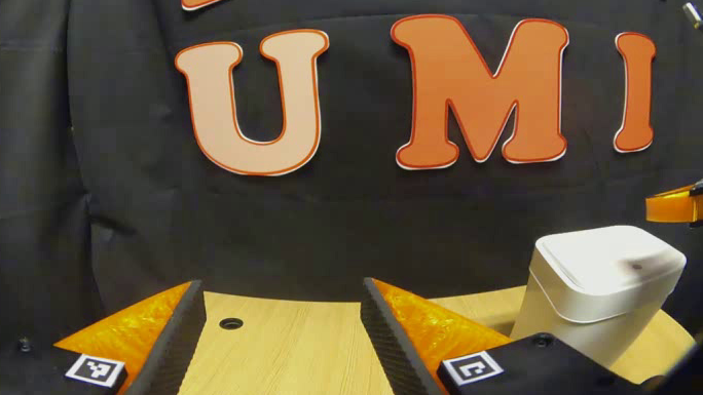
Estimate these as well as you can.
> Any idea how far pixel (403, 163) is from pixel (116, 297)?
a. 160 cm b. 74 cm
b. 74 cm
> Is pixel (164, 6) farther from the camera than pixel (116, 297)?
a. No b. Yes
a. No
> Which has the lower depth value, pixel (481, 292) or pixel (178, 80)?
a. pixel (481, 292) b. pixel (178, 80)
b. pixel (178, 80)
